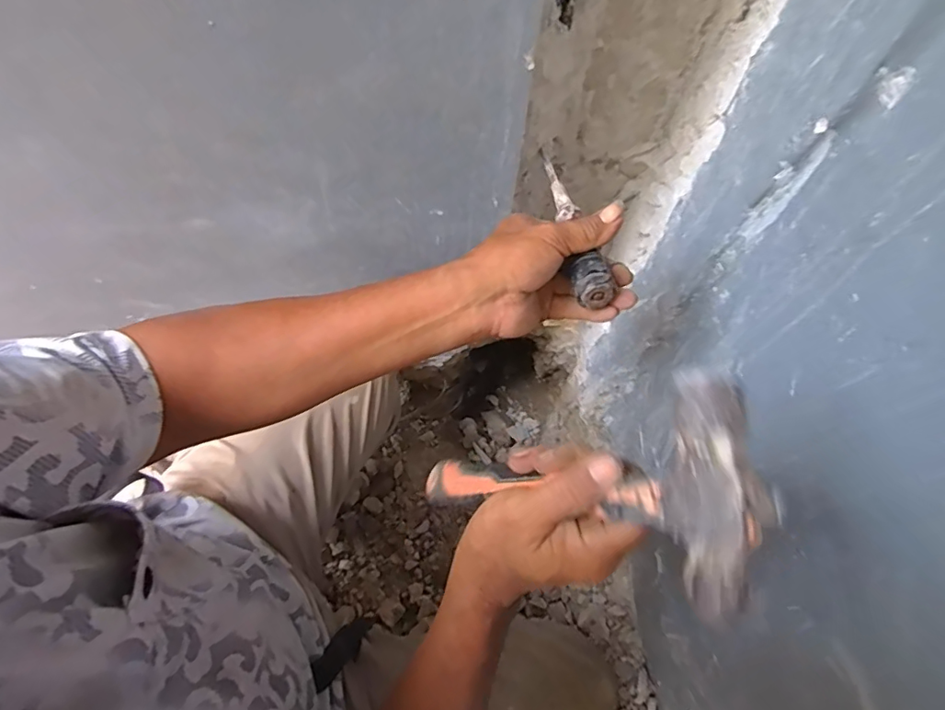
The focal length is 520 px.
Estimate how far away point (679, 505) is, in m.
0.318
